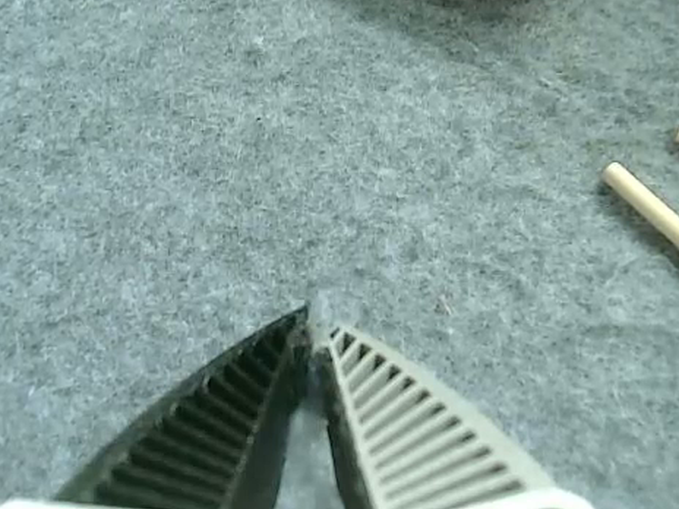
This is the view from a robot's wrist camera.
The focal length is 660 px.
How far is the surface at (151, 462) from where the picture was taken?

94 millimetres.

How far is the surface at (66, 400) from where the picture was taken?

172 millimetres.

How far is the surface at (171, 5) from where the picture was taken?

215 millimetres.

